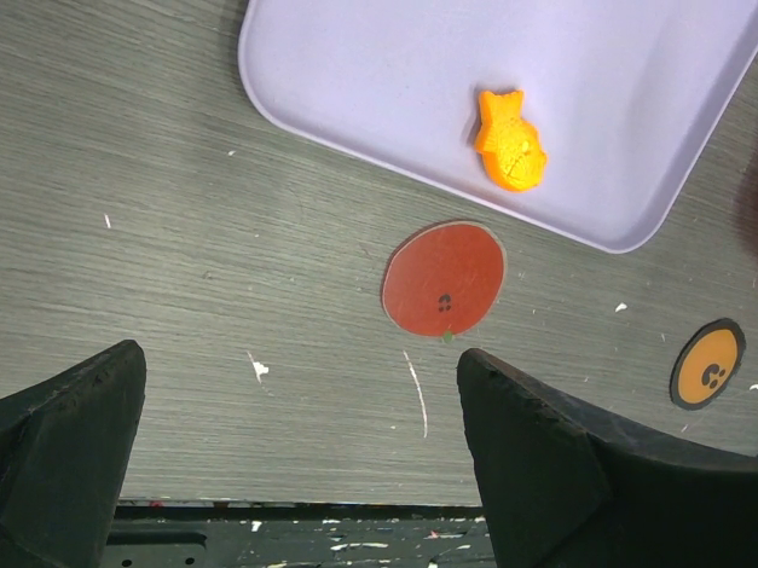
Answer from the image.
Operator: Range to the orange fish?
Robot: Its depth is about 0.288 m.
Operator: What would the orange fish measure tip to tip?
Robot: Around 0.059 m long.
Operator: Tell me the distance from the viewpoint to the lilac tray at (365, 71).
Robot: Roughly 0.265 m from the viewpoint.
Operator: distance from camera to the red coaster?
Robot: 0.328 m from the camera.
